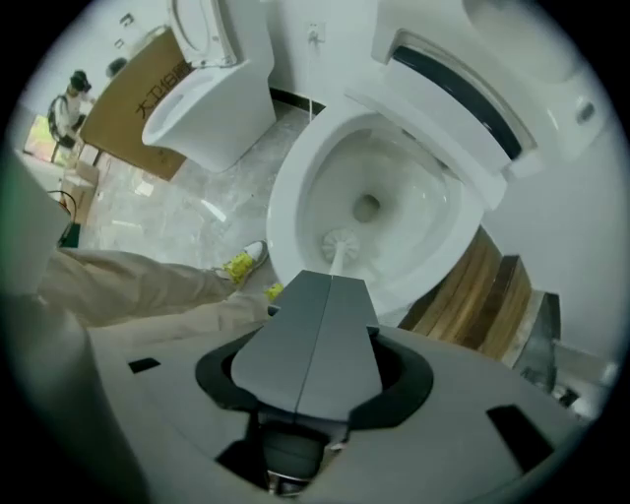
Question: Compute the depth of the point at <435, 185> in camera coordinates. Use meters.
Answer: roughly 0.302 meters

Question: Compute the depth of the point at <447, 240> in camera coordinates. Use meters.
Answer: roughly 0.246 meters

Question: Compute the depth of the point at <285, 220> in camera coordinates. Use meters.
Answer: roughly 0.233 meters

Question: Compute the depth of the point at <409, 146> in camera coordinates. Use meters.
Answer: roughly 0.277 meters

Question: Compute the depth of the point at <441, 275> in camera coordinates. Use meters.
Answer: roughly 0.221 meters

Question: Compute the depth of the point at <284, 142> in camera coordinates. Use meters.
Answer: roughly 0.673 meters

